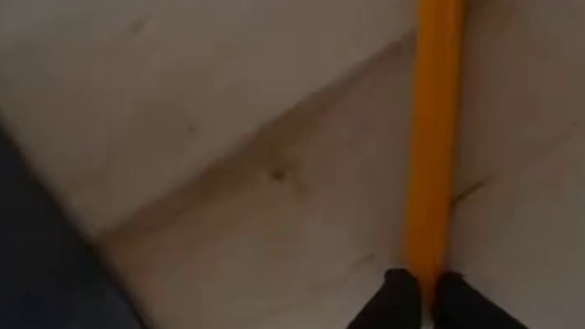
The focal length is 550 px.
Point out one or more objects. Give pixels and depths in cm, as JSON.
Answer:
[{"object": "orange pencil", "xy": [434, 85], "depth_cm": 9.7}]

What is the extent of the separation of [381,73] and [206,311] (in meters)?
0.068

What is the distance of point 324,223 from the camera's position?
0.114 metres

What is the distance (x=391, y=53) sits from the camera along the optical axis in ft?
0.334

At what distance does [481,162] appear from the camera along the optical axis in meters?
0.101

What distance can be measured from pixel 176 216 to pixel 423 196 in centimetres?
5.5

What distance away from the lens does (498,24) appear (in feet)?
0.311

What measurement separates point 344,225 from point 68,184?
0.207 feet

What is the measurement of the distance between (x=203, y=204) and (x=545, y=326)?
0.253 feet

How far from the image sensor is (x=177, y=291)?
0.424ft

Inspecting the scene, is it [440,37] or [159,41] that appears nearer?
[440,37]

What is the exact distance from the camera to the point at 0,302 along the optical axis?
0.135m

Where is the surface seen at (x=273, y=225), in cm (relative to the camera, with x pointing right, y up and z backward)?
(-0.4, -1.3, -11.8)

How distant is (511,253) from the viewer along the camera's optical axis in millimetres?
103

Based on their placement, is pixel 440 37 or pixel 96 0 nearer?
pixel 440 37

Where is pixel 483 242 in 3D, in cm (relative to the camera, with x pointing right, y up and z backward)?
(3.8, -1.5, -10.5)

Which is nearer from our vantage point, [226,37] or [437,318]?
[437,318]

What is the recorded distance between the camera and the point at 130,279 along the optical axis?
0.432 feet
